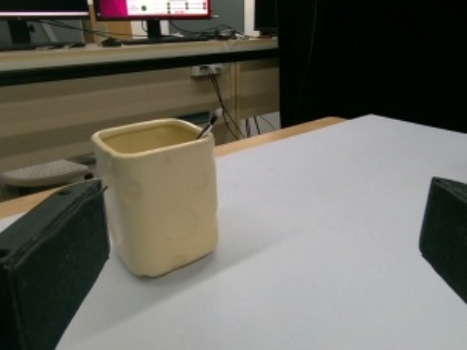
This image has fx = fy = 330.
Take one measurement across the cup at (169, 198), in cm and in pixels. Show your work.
True size: about 13.1 cm
Opposite edges: (156, 121), (181, 266)
Size in pixels = sqrt((181 - 156)^2 + (266 - 121)^2) = 147 px
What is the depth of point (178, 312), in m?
0.240
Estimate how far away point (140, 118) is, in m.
1.541
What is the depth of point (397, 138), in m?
0.579
